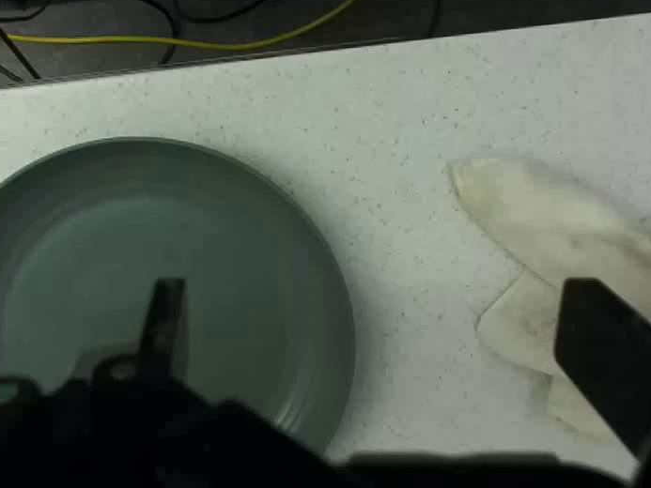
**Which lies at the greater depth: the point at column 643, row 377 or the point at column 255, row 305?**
the point at column 255, row 305

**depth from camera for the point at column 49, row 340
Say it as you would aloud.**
forty-two centimetres

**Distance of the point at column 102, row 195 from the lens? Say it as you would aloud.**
forty-one centimetres

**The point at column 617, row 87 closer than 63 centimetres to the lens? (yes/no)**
yes

